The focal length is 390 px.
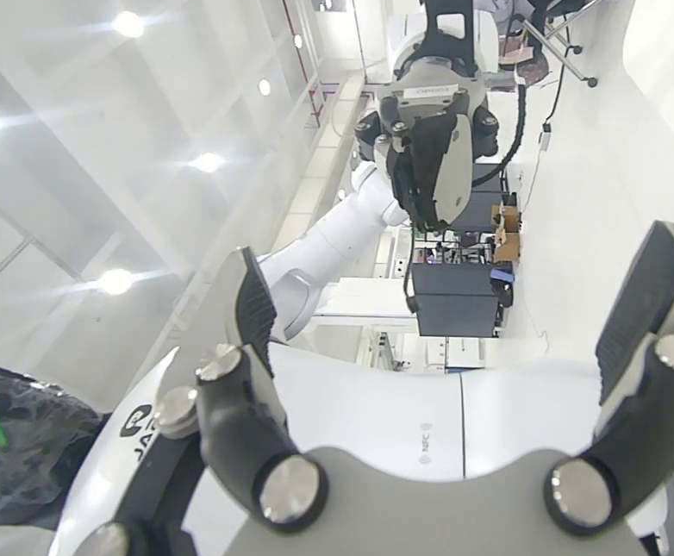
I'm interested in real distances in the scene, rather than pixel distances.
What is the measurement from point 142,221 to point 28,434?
4.549 metres

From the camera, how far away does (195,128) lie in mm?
4999

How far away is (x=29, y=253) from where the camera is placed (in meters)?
4.212

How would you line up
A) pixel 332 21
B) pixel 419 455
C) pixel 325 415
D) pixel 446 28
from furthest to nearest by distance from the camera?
pixel 332 21
pixel 325 415
pixel 419 455
pixel 446 28

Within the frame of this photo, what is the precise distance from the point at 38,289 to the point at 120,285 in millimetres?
637

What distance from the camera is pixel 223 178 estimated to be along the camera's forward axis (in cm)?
554.3

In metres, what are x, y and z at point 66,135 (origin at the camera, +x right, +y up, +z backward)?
(-2.326, 1.343, -4.103)

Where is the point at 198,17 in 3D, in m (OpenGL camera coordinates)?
(-1.596, 3.133, -4.776)

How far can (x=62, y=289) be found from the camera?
175.96 inches

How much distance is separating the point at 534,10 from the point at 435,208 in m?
2.537

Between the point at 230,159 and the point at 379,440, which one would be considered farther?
the point at 230,159

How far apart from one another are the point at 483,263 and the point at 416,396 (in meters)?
4.562

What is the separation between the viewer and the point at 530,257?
3912 mm

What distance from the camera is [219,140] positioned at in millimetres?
5383

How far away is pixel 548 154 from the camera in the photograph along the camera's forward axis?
312.1 cm

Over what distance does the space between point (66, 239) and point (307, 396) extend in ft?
15.096

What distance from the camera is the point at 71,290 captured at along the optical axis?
4524mm

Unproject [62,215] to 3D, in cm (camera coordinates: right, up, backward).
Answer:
(-240.0, 65.0, -431.5)

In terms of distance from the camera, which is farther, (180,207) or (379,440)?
(180,207)

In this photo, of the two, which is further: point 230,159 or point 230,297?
point 230,159

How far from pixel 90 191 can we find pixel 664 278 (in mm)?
4997

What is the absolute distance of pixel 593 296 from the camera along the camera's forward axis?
2170 mm

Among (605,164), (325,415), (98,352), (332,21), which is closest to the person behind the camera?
(325,415)
